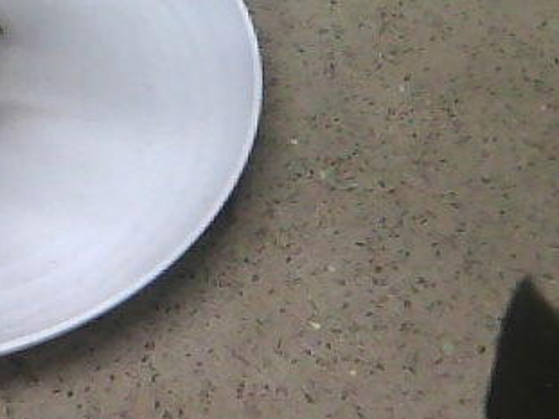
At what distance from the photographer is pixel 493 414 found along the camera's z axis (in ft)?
0.400

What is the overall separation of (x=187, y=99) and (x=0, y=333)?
0.112m

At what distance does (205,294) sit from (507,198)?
12.1 centimetres

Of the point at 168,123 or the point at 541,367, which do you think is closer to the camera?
the point at 541,367

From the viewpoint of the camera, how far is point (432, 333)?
11.92 inches

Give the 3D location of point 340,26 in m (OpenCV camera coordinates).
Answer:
(0.026, -0.077, 0.372)

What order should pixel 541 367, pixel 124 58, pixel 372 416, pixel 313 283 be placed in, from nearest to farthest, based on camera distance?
pixel 541 367, pixel 372 416, pixel 313 283, pixel 124 58

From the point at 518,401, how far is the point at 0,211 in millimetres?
219

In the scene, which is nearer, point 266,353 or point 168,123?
point 266,353

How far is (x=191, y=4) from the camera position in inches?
13.24

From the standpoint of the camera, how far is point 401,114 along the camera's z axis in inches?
13.86

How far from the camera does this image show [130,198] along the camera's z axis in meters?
0.301

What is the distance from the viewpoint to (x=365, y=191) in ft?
1.079

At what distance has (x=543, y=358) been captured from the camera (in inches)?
4.14

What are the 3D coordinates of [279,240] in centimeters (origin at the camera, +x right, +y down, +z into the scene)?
(0.0, 1.1, 31.2)

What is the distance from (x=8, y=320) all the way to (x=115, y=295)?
0.038 m

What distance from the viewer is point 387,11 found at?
381 millimetres

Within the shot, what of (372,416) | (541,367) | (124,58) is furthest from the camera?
(124,58)

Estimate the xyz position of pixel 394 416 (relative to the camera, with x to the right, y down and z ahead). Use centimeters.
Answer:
(3.5, 6.3, 28.5)

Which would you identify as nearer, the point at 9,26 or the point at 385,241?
the point at 385,241

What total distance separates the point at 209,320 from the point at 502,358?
0.596 ft

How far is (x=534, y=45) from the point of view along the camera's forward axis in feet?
1.263

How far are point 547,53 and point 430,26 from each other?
0.049 metres
